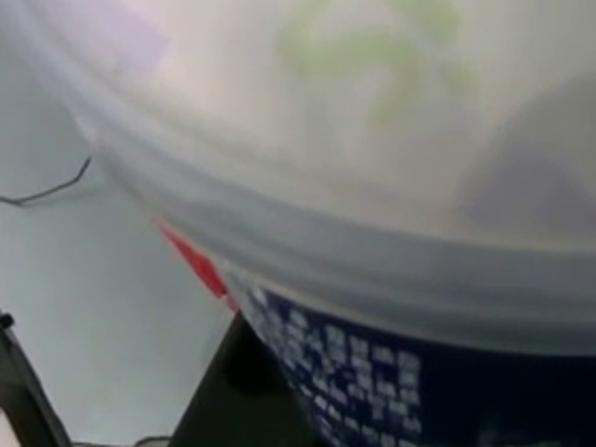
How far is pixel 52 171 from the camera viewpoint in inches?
59.96

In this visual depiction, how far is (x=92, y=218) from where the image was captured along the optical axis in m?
1.450

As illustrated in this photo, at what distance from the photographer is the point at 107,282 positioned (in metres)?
1.373

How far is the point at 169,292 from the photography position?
1327 millimetres

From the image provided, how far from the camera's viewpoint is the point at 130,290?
135.2cm

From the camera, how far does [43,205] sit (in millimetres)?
1495

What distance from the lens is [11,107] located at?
1634 millimetres
